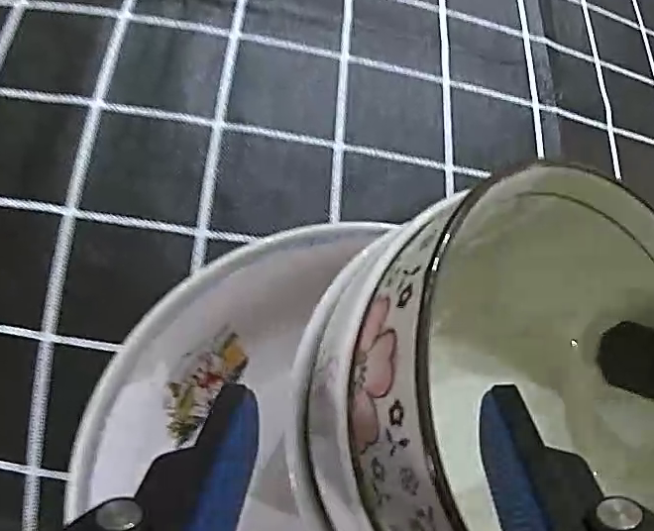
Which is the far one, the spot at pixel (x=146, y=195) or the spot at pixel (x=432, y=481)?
The spot at pixel (x=146, y=195), by depth.
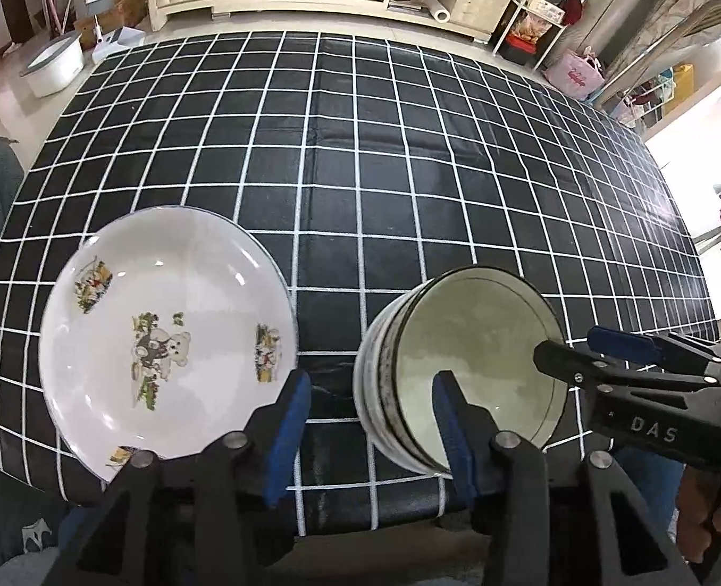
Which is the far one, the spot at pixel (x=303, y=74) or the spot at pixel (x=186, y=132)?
The spot at pixel (x=303, y=74), by depth.
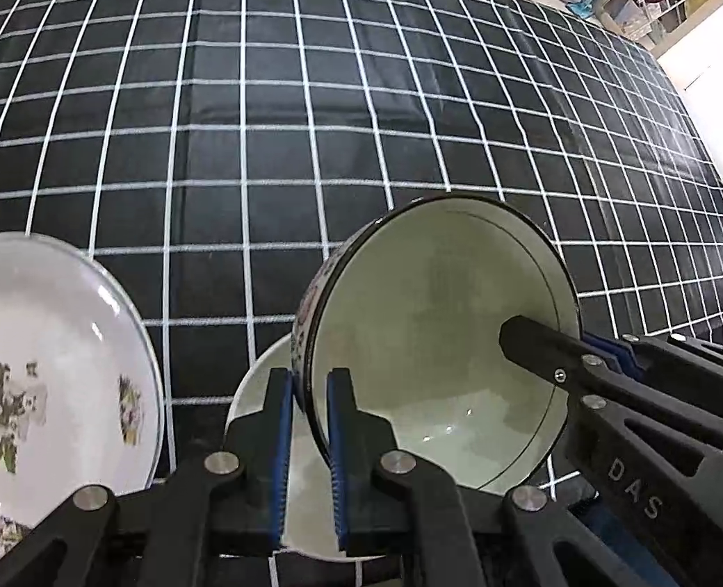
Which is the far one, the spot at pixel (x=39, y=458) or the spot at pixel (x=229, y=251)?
The spot at pixel (x=229, y=251), by depth.
